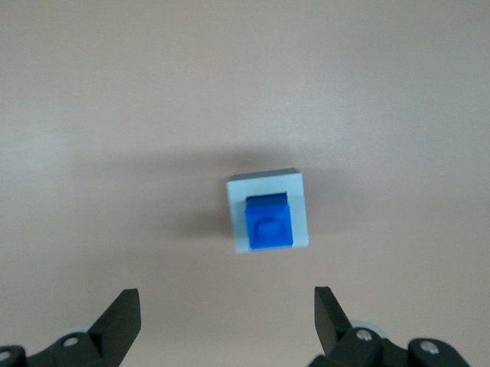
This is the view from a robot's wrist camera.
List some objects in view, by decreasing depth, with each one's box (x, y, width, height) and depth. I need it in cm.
1. light blue square block: [227, 168, 82, 85]; 36.0 cm
2. blue plastic cube: [246, 193, 47, 56]; 30.7 cm

